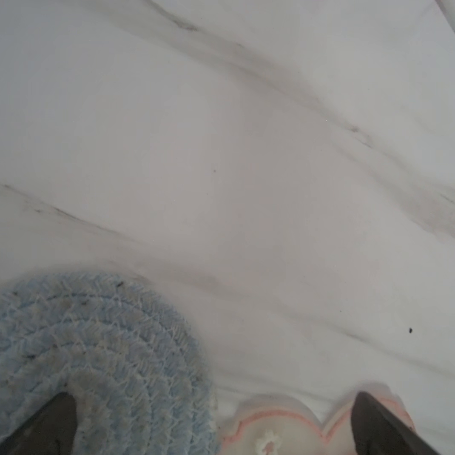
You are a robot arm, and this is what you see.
In the hand cam, gripper up or down to aim squarely at the grey coaster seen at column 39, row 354? Format: JSON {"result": "up"}
How far should I advance the hand so its fingertips are level with the grey coaster? Give it in inches. Format: JSON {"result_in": 0.6}
Which way must you shift to be aligned with the grey coaster: left or right? Format: JSON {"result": "left"}
